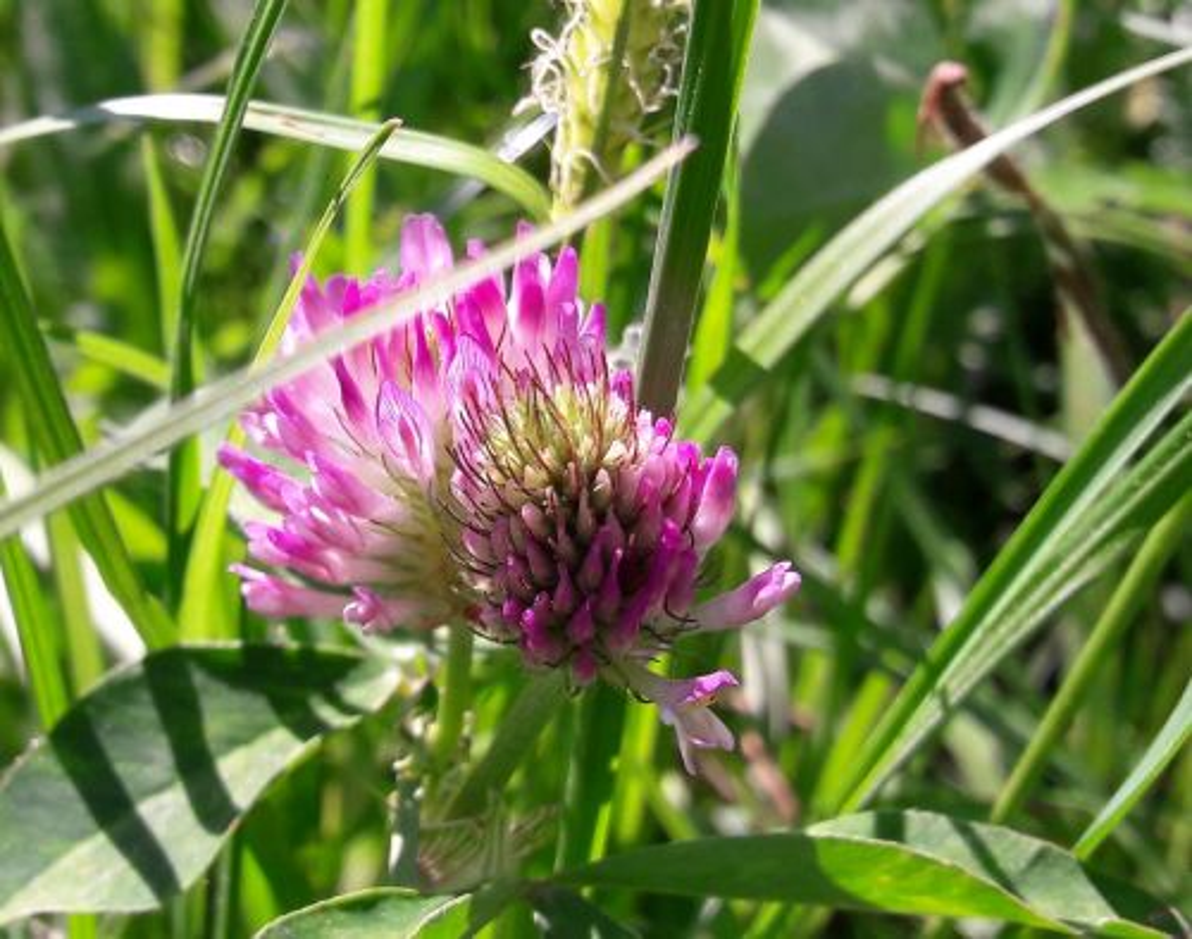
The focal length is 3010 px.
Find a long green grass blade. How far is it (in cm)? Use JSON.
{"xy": [222, 484], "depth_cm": 17.3}
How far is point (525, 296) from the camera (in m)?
0.16
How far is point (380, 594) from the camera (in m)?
0.16
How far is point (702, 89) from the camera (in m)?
0.15
